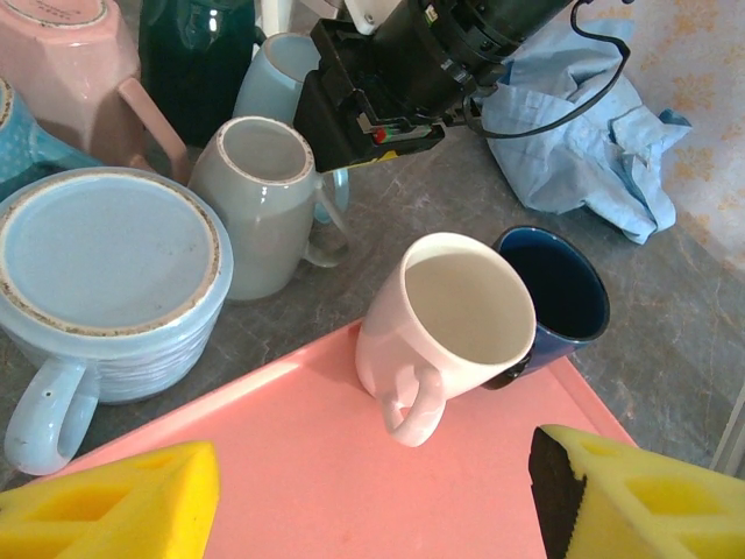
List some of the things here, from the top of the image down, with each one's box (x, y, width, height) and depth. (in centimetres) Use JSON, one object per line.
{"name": "pink mug", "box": [0, 0, 190, 184], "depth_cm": 23.2}
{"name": "dark green mug", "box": [139, 0, 125, 147], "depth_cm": 30.4}
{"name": "blue cloth", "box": [483, 20, 207, 225], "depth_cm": 50.1}
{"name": "gray mug", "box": [189, 116, 161, 184], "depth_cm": 24.4}
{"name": "light blue mug", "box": [0, 168, 233, 307], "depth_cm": 19.5}
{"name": "dark blue mug", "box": [483, 226, 127, 163], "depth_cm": 33.1}
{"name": "light pink mug", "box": [356, 233, 179, 214], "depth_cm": 27.6}
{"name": "pink tray", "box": [62, 323, 571, 236], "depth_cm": 26.2}

